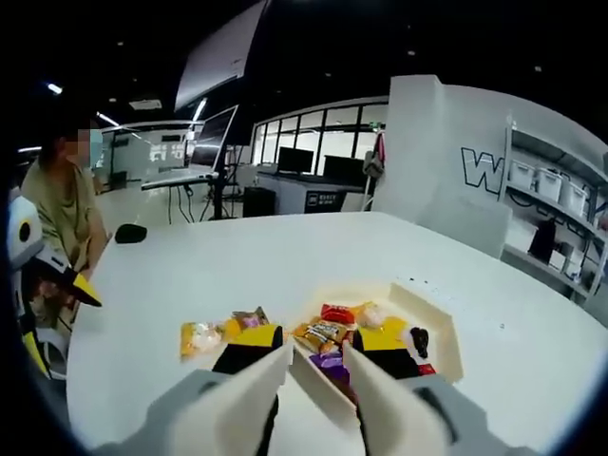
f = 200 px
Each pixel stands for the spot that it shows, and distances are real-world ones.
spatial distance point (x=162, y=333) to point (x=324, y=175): 140.9 inches
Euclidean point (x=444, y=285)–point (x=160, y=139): 250.1 inches
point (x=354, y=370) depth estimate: 3.0 inches
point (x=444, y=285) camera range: 14.4 inches
